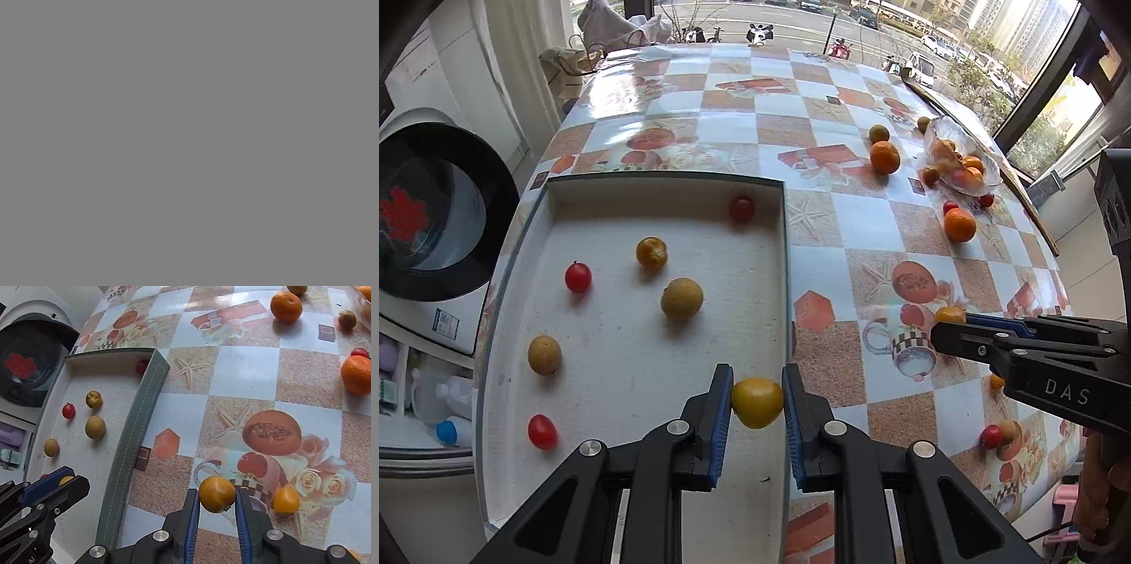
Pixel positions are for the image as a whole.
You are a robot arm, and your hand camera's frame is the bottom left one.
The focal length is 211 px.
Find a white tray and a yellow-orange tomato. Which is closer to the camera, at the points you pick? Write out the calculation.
White tray: at (149, 401), depth ≈ 21.1 cm
Yellow-orange tomato: at (217, 494), depth ≈ 11.0 cm
Compare the depths: 11.0 < 21.1
Answer: yellow-orange tomato
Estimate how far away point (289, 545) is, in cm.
6.8
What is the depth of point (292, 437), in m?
0.177
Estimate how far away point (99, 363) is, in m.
0.261
